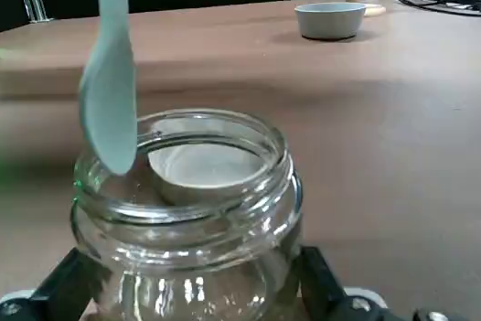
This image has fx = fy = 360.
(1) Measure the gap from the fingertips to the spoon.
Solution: 8 cm.
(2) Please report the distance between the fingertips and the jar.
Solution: 5 cm.
